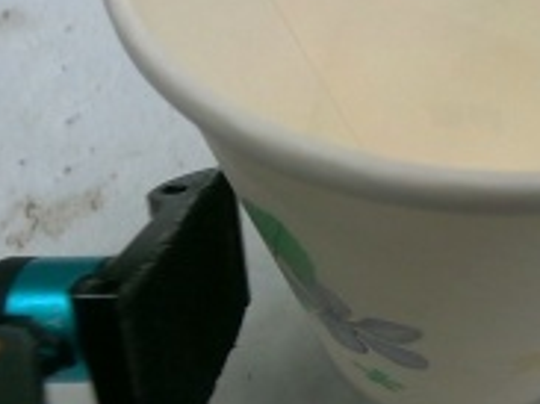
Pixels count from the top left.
Nearer to camera: the spot at pixel (452, 370), or the spot at pixel (13, 199)?
=> spot at pixel (452, 370)
How distant is the spot at pixel (358, 337) from the spot at pixel (178, 169) (cm)? Just the number.
=> 8.7
Need the farther of the spot at pixel (151, 148) and the spot at pixel (358, 337) from the camera.
=> spot at pixel (151, 148)
Tell me the distance from the viewpoint to the spot at pixel (178, 169). In cm, please. Just the number.
=> 15.3
Estimate the camera's range to the spot at pixel (317, 355). In cm, please. Just the number.
=> 11.9
Any idea how far the spot at pixel (452, 370) is from the spot at pixel (151, 148) (cm)? Just the number.
=> 10.5
Quick one: depth of the spot at pixel (1, 231) (cm)? Just the number.
=> 15.1
How far are the spot at pixel (1, 231) and the spot at pixel (13, 199) from each other (cm)? Just the number.
=> 0.9
